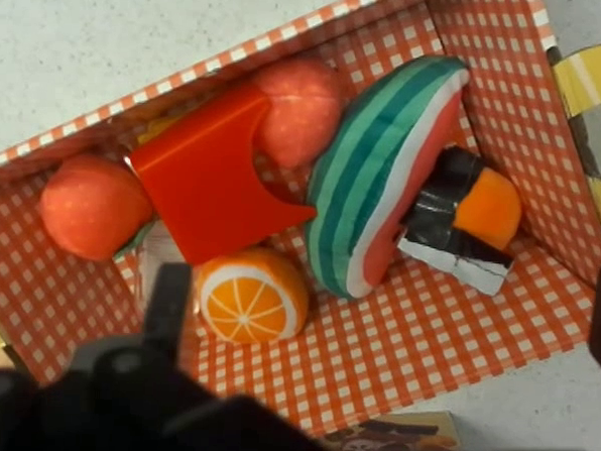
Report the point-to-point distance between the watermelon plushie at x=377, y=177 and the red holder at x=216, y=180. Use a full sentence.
The segment joining the watermelon plushie at x=377, y=177 and the red holder at x=216, y=180 has a length of 75 mm.
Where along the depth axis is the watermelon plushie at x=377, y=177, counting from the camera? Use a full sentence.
The distance between the lens and the watermelon plushie at x=377, y=177 is 346 mm.
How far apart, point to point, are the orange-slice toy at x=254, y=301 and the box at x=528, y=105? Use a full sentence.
The direct distance between the orange-slice toy at x=254, y=301 and the box at x=528, y=105 works out to 164 mm.
